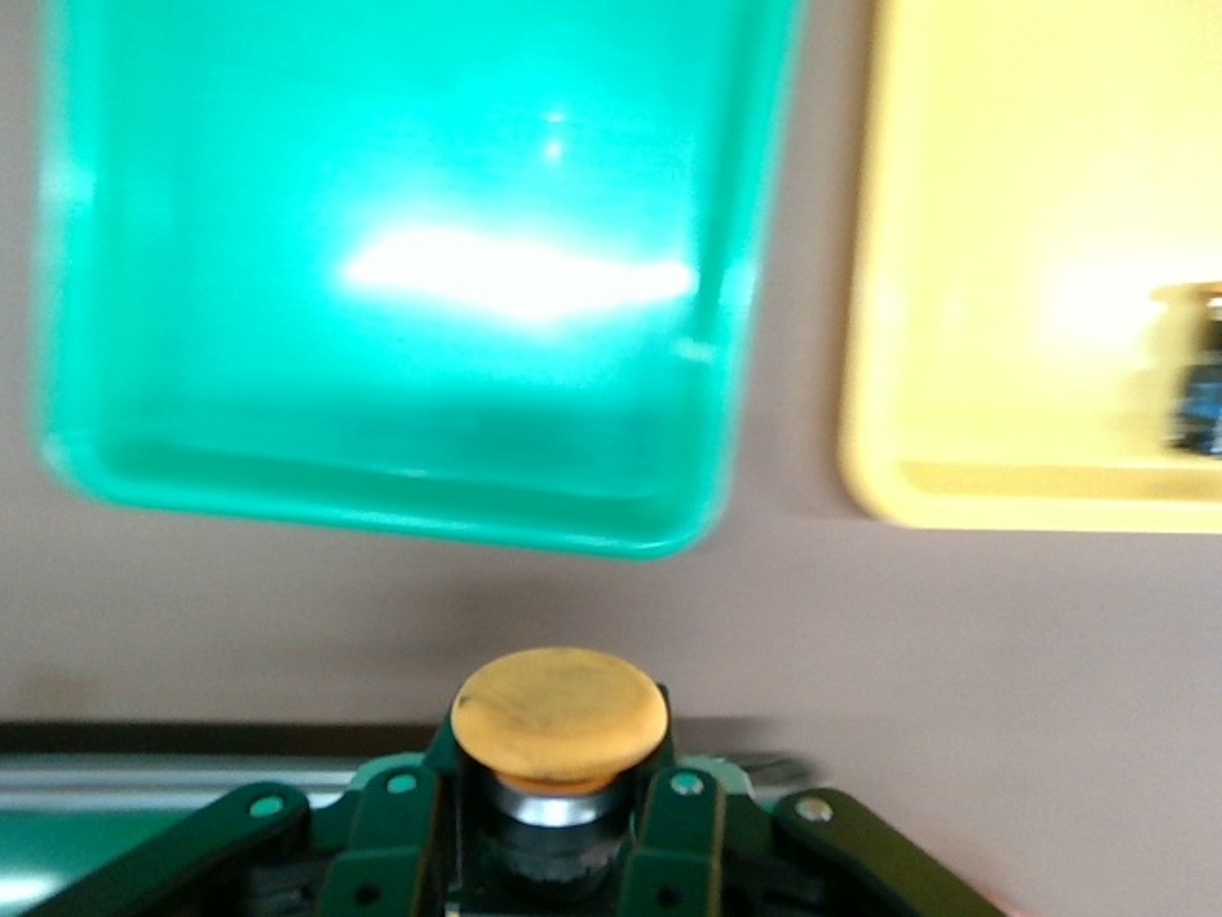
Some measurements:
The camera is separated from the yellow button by 12.4 centimeters.
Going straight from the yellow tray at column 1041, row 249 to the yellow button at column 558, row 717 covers 31.4 centimeters.
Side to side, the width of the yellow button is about 3.7 centimeters.
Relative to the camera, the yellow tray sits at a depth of 32.5 centimeters.
